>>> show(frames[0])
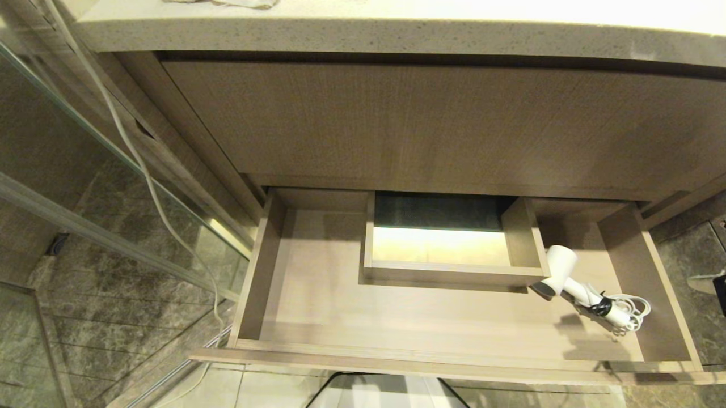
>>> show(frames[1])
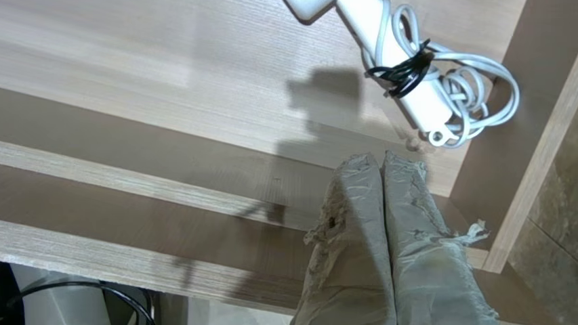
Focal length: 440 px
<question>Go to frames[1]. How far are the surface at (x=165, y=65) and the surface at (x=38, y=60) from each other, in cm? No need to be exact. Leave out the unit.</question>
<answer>10</answer>
